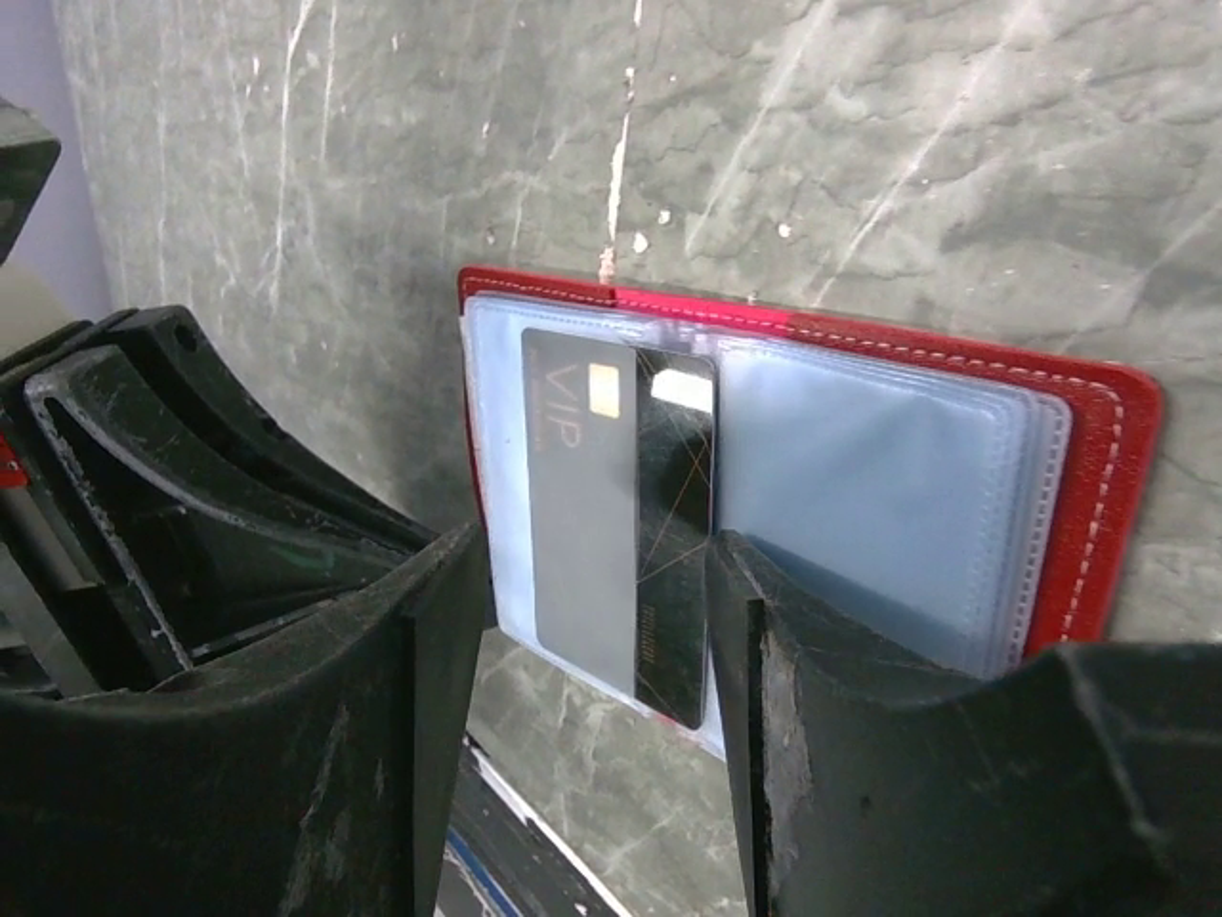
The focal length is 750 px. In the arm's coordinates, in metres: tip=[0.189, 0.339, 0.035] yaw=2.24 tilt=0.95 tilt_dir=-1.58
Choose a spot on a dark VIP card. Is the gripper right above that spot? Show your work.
Dark VIP card: at (617, 415)
Spot straight below the gripper: (664, 515)
Gap right in the image ≈ -0.014 m
Gap up in the image ≈ 0.019 m
Image right, in the arm's axes = (cos(yaw), sin(yaw)) = (cos(2.24), sin(2.24)) = (-0.620, 0.784)
Image up, in the arm's axes = (-sin(yaw), cos(yaw)) = (-0.784, -0.620)
Move = gap right · image right + gap up · image up = -0.014 · (-0.620, 0.784) + 0.019 · (-0.784, -0.620) = (-0.006, -0.023) m
Goal = tip + move = (0.189, 0.339) + (-0.006, -0.023) = (0.183, 0.316) m
Distance to move = √((-0.006)² + (-0.023)²) = 0.024 m
Lined up (within 0.02 m)? 0.024 ≥ 0.02, so no
